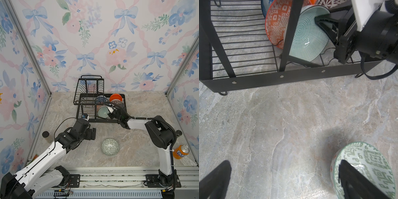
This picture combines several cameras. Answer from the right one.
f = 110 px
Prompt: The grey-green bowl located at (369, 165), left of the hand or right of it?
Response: Right

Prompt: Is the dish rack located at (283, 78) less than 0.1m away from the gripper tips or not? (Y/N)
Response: N

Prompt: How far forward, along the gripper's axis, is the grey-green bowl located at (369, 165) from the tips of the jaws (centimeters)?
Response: Approx. 9.1cm

